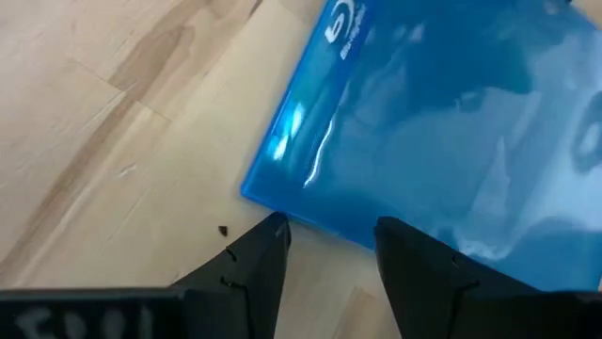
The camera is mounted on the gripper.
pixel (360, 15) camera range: 12.2 cm.
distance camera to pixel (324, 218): 11.1 cm.
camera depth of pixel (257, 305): 6.7 cm.
